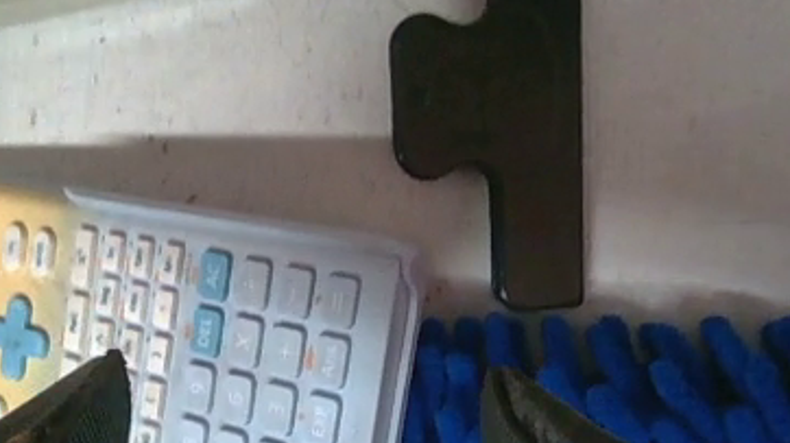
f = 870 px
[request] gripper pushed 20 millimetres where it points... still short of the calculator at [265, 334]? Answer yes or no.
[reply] Yes.
